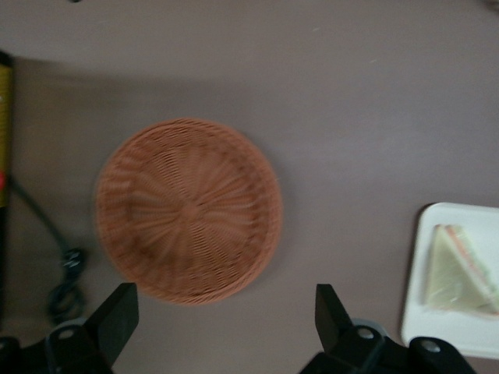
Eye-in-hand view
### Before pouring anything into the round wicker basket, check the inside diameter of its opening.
27.4 centimetres.

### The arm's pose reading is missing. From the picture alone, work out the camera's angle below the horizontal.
86 degrees.

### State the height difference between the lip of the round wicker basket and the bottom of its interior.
4.9 centimetres.

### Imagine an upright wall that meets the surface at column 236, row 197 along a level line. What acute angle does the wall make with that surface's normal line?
5 degrees.

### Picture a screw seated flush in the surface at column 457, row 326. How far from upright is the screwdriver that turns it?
1 degree.

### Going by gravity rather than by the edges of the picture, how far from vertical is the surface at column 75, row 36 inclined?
90 degrees.

